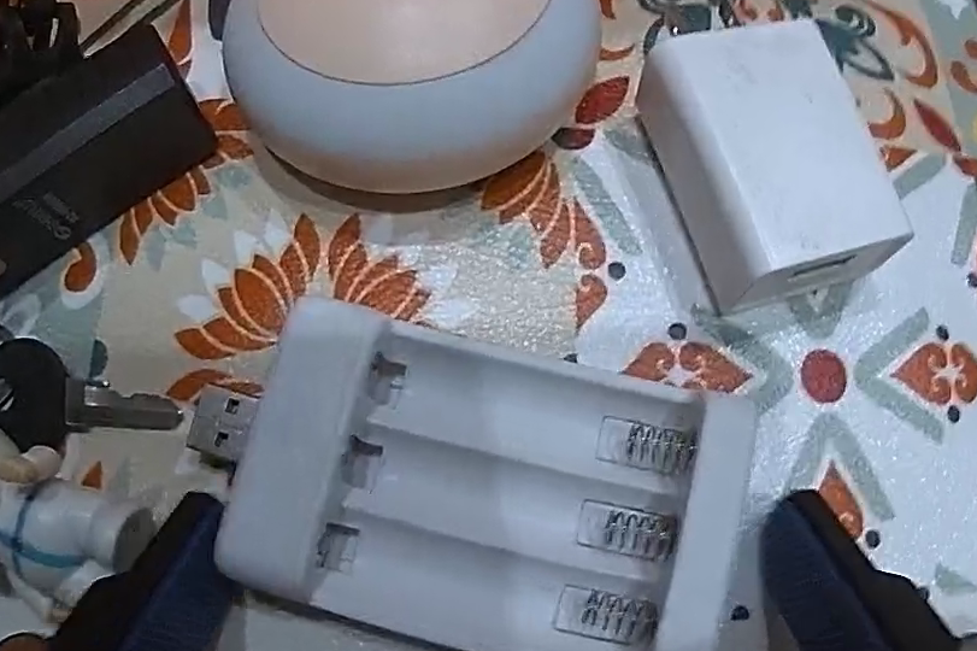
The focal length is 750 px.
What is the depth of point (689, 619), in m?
0.094
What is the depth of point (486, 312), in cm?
13.1
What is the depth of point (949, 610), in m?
0.110
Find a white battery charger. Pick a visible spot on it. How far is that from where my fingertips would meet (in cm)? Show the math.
Where the fingertips would meet: at (504, 506), depth: about 12.9 cm
White battery charger: at (489, 496), depth: about 10.6 cm
Ahead = object depth - fingertip depth = 10.6 - 12.9 = -2.3 cm
Right of the fingertips: about -0.2 cm
Down from the fingertips: about -0.8 cm
Straight-line distance = sqrt(ahead^2 + right^2 + down^2) = sqrt((-2.3)^2 + (-0.2)^2 + (-0.8)^2) = 2.4 cm
